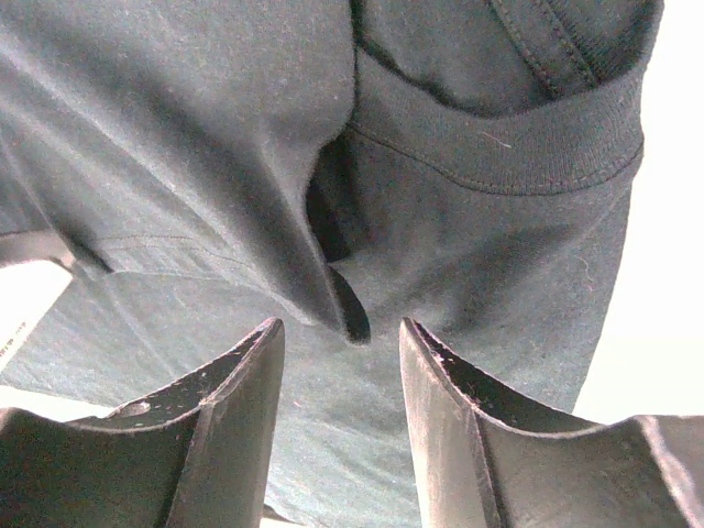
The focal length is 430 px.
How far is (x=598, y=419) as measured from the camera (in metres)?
0.172

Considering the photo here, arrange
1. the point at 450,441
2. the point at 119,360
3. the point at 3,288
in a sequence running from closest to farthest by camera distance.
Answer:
the point at 450,441 < the point at 3,288 < the point at 119,360

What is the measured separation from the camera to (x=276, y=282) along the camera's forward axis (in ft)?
0.543

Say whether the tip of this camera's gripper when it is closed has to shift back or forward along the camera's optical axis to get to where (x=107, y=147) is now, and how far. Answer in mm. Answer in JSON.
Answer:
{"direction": "forward", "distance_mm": 38}

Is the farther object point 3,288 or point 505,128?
point 3,288

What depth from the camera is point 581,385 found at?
6.40 inches

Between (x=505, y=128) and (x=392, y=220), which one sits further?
(x=392, y=220)

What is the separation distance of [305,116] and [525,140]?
0.067 metres

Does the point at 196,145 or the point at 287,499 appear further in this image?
the point at 287,499

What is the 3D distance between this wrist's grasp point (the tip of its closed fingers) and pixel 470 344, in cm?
5.1

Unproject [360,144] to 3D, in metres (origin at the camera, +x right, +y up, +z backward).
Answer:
(0.002, 0.040, -0.136)

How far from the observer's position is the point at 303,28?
0.121 meters

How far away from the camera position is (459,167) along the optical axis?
125mm

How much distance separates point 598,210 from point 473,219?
3.4 cm

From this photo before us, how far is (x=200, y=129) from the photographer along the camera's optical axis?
155mm

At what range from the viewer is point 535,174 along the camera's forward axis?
0.117 metres

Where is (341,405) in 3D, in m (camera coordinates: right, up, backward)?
(-0.006, -0.075, -0.241)

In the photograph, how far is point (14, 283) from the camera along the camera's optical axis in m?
0.204

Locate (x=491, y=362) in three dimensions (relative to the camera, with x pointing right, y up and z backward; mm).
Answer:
(53, -35, -163)

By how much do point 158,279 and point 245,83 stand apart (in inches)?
5.66

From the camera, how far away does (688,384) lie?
14.7cm

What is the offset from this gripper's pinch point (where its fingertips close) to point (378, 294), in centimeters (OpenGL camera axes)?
(1.4, 1.1, -2.4)

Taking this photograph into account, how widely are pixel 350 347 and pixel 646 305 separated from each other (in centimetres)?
11.8

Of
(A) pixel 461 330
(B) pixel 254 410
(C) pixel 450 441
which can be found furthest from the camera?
(A) pixel 461 330

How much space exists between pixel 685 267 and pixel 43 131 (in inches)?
10.34

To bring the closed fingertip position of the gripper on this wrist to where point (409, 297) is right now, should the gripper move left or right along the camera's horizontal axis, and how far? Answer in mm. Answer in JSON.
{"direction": "right", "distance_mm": 26}

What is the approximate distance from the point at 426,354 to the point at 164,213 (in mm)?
142
